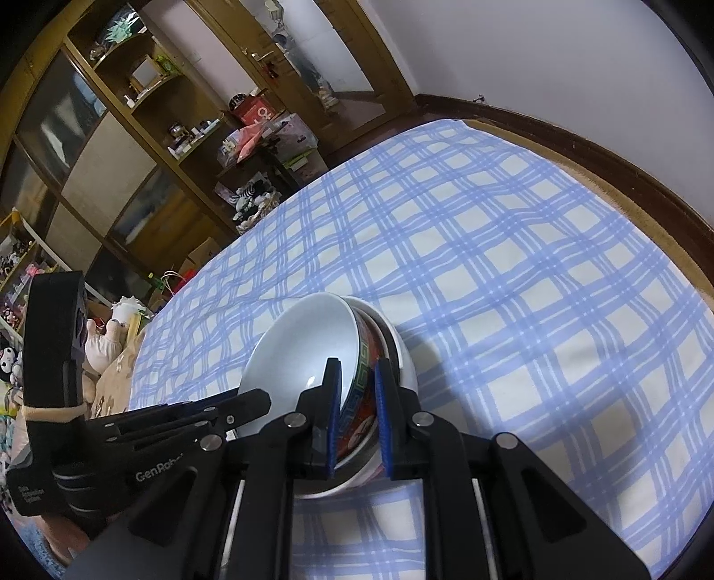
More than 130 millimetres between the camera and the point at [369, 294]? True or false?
True.
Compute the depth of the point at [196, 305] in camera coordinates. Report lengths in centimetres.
Looks like 45.7 centimetres.
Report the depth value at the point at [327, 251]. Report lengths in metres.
The camera is 0.322 metres from the point at [327, 251].
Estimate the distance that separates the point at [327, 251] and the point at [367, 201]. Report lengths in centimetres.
About 8.7 centimetres, straight-line.
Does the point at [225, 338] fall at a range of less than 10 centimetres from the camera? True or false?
False.
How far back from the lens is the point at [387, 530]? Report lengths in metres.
Roughly 0.130 metres.
